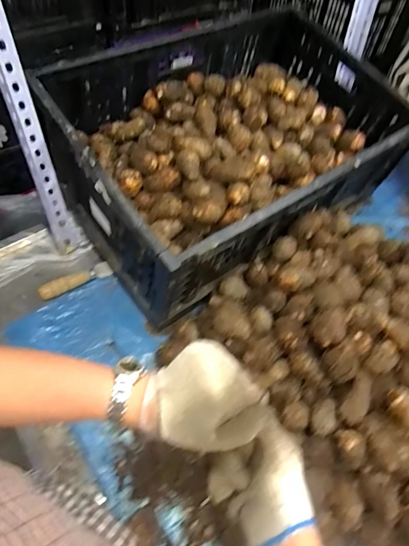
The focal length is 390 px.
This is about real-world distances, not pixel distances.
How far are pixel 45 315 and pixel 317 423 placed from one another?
1.500 ft

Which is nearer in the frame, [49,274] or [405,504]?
[405,504]

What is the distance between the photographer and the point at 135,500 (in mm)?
514

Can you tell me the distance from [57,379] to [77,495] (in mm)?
171

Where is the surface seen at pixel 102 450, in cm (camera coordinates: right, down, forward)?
(-14.2, 24.6, 54.5)

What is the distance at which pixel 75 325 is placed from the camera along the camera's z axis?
653 millimetres

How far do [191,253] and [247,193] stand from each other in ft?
0.636

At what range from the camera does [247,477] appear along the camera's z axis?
36.7cm

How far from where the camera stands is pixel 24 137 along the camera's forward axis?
1.725 ft

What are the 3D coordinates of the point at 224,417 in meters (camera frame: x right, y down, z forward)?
(0.018, 0.128, 0.347)

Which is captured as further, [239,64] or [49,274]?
[239,64]

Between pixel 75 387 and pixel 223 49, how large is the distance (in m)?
0.697

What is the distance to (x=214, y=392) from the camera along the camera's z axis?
35.0cm

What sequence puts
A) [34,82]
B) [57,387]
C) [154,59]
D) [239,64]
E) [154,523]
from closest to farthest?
1. [57,387]
2. [154,523]
3. [34,82]
4. [154,59]
5. [239,64]

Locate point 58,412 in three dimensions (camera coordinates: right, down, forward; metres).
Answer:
(-0.137, 0.130, 0.367)

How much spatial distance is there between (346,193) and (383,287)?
23.0 cm

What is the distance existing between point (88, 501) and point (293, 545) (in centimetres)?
23.8

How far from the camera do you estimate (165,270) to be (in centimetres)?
48.2

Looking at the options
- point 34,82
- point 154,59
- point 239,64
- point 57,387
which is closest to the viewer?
point 57,387

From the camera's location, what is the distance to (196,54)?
0.733 meters

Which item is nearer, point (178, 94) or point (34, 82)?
point (34, 82)

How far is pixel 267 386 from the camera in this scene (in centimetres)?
58.0

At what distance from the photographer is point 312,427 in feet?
1.765
